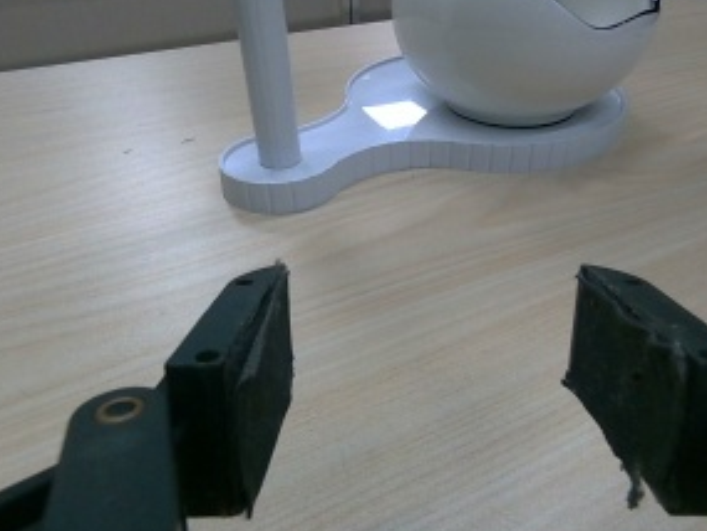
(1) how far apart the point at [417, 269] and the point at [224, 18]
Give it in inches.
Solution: It's about 57.2 in.
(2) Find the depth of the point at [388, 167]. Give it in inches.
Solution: The point at [388, 167] sits about 10.5 in away.
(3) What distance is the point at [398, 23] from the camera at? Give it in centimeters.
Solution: 26.7 cm.
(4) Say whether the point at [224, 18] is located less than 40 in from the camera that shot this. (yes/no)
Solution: No
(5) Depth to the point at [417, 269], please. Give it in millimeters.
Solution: About 205 mm.
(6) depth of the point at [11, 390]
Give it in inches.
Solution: I'd estimate 6.5 in.
